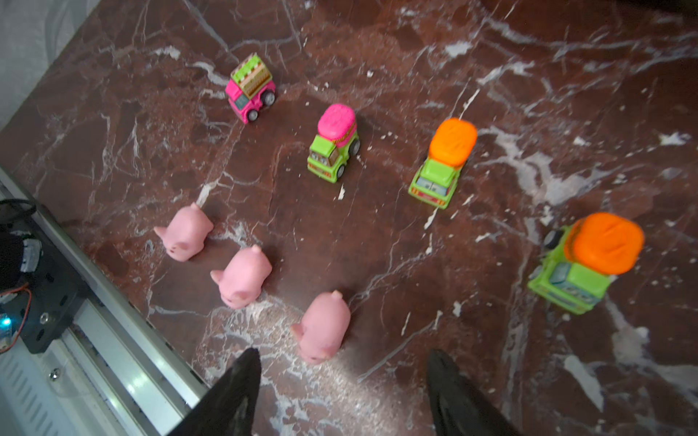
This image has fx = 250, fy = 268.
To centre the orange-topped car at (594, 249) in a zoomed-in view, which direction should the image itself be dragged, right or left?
Left.
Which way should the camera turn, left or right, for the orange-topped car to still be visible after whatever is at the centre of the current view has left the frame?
Right.
